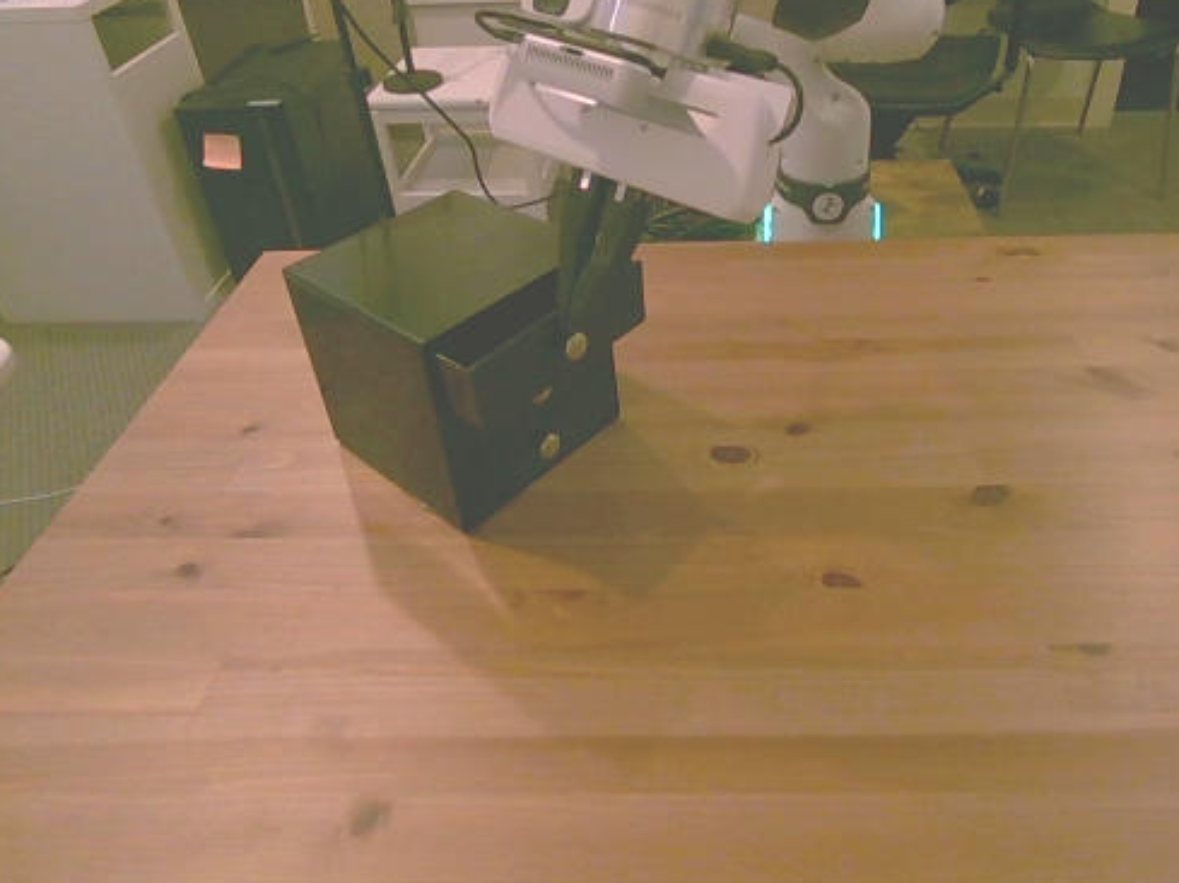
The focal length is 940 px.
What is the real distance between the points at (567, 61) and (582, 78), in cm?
1.4
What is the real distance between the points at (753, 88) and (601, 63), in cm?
9.4
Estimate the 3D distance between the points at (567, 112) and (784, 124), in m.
0.14
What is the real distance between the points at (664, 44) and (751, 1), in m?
0.12
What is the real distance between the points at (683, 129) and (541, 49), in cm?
11.5
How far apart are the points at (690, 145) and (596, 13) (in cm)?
9.4
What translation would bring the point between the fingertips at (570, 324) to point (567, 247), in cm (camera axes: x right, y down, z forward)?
0.0, -4.8, -1.2
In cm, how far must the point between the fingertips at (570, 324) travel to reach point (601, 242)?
6.1
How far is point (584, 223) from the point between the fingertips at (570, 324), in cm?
6.7
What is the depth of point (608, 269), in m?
0.59
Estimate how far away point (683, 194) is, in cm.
53.9
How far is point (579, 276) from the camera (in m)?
0.58
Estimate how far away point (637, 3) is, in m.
0.53
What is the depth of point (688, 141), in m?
0.54
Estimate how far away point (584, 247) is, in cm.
58.3
